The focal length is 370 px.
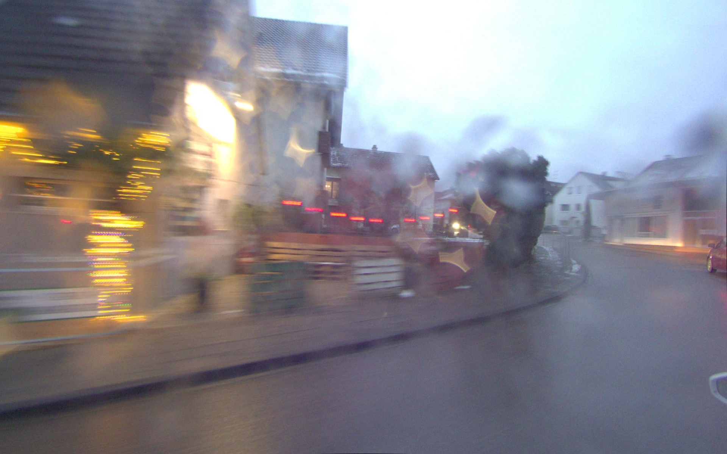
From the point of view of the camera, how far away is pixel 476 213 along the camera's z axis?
41.0 ft

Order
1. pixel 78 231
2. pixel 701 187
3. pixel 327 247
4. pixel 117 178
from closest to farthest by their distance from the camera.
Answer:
1. pixel 117 178
2. pixel 78 231
3. pixel 327 247
4. pixel 701 187

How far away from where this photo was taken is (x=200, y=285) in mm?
6159

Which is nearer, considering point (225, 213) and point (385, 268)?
point (385, 268)

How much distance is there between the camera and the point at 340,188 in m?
15.0

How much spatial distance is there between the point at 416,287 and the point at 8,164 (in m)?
7.96

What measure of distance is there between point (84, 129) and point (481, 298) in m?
7.62

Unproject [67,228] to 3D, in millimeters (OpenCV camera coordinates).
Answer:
(-4871, -25, 6080)

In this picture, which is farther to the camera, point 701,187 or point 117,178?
point 701,187

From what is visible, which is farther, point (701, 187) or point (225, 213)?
point (701, 187)

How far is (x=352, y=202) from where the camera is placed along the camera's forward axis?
15.8 meters

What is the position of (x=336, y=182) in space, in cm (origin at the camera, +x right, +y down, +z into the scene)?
(-129, -194, 1609)

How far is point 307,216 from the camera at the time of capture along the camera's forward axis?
1808cm

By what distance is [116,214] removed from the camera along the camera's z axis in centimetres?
525

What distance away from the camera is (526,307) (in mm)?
7733

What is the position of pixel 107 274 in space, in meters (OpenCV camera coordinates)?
(-3.52, 0.58, 5.08)

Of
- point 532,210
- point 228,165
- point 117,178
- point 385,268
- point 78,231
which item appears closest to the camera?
point 117,178

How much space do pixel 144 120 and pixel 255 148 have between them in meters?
6.37

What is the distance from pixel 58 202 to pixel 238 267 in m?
4.66

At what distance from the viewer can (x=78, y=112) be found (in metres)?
4.98

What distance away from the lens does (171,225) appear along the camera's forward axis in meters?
6.50

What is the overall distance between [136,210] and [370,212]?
1091 cm

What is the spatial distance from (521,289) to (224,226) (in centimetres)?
761
